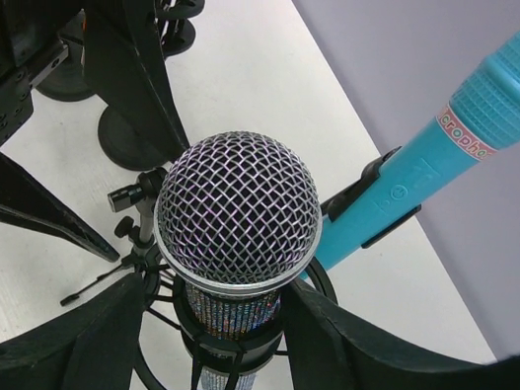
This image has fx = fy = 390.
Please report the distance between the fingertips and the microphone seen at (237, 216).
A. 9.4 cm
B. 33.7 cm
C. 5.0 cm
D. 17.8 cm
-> C
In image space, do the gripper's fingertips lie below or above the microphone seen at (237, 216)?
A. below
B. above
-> A
